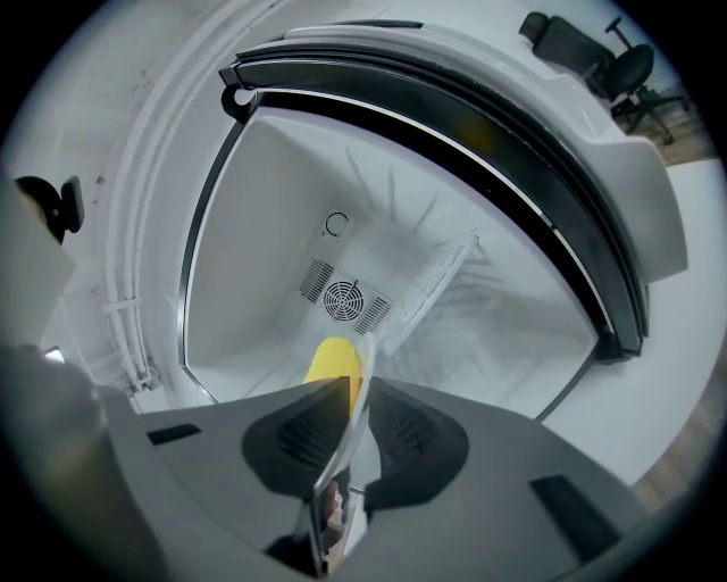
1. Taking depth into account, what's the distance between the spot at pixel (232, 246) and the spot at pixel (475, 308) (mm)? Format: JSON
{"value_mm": 406}
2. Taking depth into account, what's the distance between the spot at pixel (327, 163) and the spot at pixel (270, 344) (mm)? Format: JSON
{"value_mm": 359}
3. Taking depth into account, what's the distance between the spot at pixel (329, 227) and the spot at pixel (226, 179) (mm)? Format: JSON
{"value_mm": 205}
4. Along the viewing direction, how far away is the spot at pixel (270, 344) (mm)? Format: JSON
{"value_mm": 349}
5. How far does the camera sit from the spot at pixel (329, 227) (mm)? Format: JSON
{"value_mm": 317}
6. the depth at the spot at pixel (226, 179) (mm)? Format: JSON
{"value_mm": 127}
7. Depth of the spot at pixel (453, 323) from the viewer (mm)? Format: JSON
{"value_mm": 305}
